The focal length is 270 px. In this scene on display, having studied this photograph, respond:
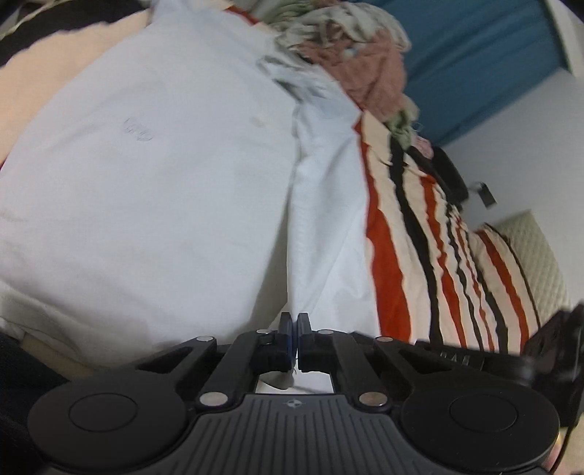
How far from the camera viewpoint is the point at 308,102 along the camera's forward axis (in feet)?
1.390

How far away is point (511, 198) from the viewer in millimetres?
1390

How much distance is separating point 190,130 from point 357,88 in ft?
3.801

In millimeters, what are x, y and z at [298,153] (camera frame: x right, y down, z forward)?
(4, -128, 327)

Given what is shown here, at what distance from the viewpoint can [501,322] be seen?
2.972 ft

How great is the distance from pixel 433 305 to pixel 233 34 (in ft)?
2.165

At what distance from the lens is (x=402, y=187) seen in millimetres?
697

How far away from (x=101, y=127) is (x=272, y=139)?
0.655 feet

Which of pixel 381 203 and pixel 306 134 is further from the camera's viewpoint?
pixel 381 203

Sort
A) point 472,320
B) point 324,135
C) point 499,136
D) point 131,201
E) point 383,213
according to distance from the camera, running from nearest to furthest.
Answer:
point 131,201 < point 324,135 < point 383,213 < point 472,320 < point 499,136

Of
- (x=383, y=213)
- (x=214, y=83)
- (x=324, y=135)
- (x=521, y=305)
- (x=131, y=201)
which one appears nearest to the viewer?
(x=131, y=201)

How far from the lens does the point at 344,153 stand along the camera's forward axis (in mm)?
410

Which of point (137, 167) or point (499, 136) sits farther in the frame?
point (499, 136)

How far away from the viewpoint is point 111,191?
14.3 cm

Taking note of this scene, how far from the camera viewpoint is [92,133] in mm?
141

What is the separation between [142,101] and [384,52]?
1291mm

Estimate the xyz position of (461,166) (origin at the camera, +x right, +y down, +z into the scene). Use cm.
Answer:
(134.0, -71.2, 181.3)

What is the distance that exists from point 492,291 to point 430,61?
158.5cm

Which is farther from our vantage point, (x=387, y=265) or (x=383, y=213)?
(x=383, y=213)

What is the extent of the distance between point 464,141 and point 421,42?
93.6 cm

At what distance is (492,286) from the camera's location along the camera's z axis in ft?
3.378

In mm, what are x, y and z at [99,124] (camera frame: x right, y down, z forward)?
(-147, -99, 148)

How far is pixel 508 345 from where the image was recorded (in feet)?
2.791
